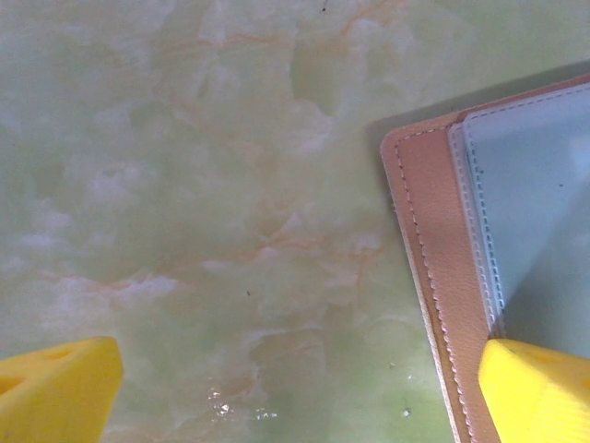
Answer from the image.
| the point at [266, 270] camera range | 10.0 centimeters |
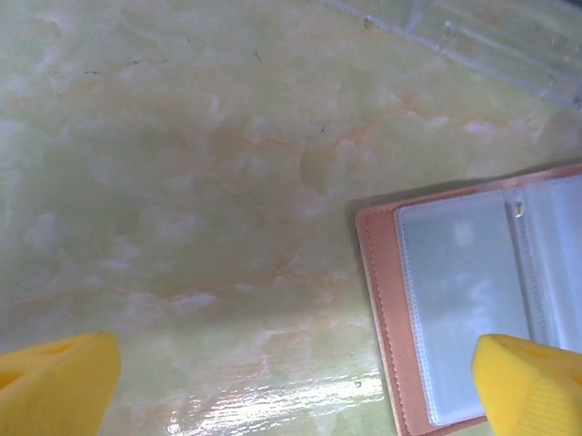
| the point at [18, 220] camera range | 13.6 centimeters |
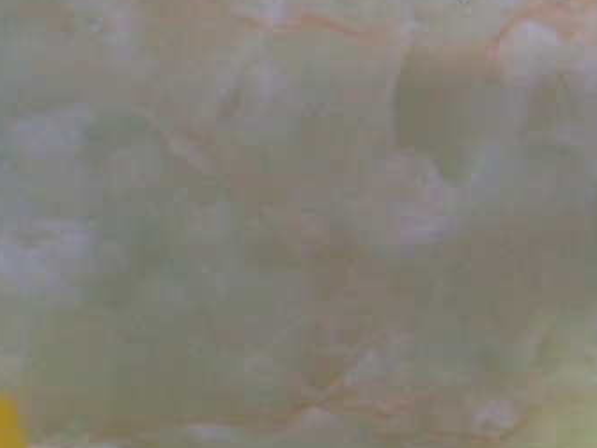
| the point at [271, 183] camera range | 10.5 centimeters |
